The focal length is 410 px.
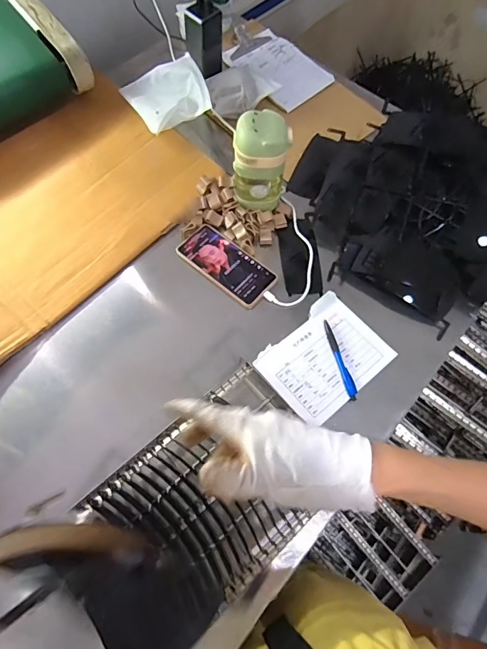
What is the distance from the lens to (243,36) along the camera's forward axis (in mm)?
888

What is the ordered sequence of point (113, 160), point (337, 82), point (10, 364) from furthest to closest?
point (337, 82)
point (113, 160)
point (10, 364)

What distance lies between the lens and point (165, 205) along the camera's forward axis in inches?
27.87

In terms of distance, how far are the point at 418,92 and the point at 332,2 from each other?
51.5cm

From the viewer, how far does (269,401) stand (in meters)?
0.569

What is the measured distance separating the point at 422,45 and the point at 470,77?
0.242m

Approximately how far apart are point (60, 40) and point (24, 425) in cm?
62.9

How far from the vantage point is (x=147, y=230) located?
69.4cm

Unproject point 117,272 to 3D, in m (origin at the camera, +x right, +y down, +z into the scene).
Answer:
(-0.204, -0.085, 0.666)

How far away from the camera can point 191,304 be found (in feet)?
2.165

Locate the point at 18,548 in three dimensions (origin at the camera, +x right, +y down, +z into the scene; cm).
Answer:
(-17.5, 17.4, 31.8)

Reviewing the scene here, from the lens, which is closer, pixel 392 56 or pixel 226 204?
pixel 226 204

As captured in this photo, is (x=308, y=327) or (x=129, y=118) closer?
(x=308, y=327)

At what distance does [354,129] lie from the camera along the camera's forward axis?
0.798 metres

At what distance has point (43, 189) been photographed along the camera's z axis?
69.8 cm

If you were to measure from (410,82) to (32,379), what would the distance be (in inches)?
68.88

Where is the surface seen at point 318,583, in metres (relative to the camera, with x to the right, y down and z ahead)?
(0.104, 0.357, 0.566)

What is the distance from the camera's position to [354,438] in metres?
0.300

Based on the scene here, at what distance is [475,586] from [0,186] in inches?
60.39

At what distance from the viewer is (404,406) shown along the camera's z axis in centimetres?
58.5

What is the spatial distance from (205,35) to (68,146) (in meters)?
0.321

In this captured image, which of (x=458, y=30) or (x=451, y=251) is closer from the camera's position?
(x=451, y=251)

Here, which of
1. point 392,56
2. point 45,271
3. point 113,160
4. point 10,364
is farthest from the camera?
point 392,56
